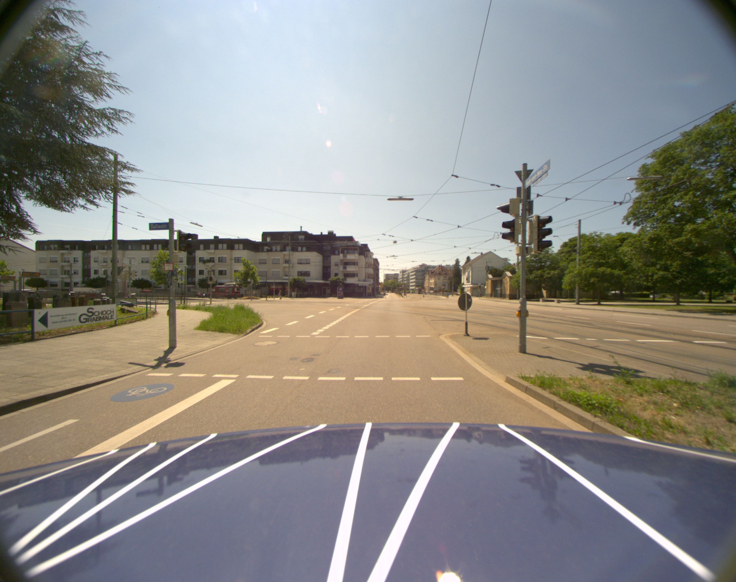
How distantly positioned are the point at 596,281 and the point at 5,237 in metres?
46.4

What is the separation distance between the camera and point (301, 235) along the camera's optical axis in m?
60.9

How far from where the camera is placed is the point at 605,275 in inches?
1128

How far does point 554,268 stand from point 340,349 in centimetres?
4313

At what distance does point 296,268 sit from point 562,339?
2148 inches

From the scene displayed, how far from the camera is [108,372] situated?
5351mm

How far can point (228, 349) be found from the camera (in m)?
7.89

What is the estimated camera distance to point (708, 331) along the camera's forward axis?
11.5 m

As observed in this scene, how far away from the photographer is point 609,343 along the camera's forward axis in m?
8.87

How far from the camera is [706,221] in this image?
17.1 meters

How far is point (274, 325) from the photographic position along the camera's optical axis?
1337 cm

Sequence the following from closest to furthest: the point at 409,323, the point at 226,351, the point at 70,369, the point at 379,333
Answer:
the point at 70,369, the point at 226,351, the point at 379,333, the point at 409,323

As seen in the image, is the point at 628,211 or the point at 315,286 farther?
the point at 315,286

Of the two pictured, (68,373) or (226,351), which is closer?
(68,373)

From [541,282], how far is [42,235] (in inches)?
2019

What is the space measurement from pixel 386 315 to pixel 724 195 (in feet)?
74.3

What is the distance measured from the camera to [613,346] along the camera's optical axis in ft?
27.2

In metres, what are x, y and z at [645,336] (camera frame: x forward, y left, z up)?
(10.46, -11.19, -1.71)

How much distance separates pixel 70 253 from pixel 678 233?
325ft

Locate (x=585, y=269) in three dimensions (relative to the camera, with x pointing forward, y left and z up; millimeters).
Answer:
(30000, -25038, 2838)

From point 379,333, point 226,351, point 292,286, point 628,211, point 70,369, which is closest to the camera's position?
point 70,369

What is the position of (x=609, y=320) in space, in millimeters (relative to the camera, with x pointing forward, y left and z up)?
(16199, -15061, -1636)

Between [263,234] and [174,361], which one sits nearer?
[174,361]
